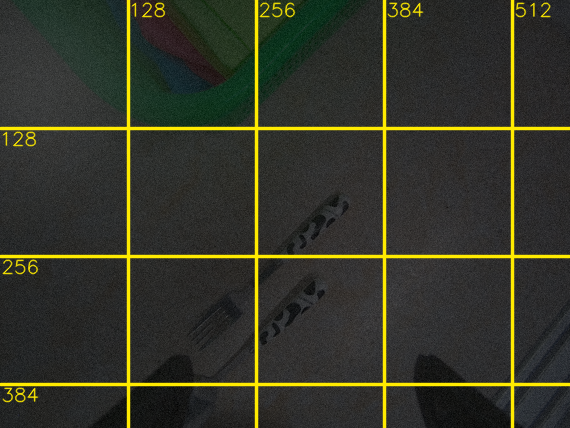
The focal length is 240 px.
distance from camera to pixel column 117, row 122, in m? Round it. 0.22
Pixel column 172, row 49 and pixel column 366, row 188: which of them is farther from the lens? pixel column 366, row 188
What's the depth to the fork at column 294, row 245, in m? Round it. 0.21
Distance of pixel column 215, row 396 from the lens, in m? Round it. 0.20
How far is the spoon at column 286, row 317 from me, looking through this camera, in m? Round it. 0.20
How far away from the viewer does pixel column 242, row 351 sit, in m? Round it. 0.20
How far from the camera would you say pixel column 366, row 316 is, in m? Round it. 0.21
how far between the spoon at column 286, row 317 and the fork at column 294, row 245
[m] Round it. 0.06
